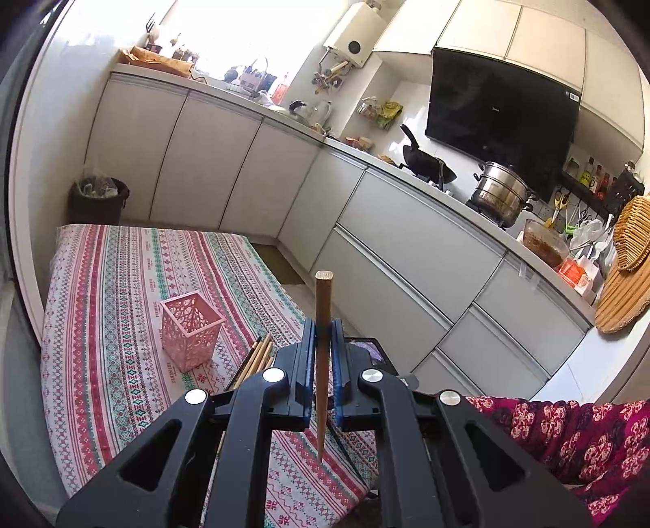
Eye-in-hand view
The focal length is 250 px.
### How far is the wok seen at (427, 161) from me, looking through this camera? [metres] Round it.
1.07m.

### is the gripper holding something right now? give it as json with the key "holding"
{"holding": true}

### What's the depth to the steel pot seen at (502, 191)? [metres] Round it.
0.84m.

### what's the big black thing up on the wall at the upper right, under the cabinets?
it's a flat, dark rectangular panel that looks like a tv screen.

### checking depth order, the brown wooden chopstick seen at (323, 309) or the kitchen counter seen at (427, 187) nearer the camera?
The brown wooden chopstick.

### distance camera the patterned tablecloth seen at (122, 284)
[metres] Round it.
0.39m.

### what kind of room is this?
a home kitchen

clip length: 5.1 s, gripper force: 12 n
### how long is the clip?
5.1 s

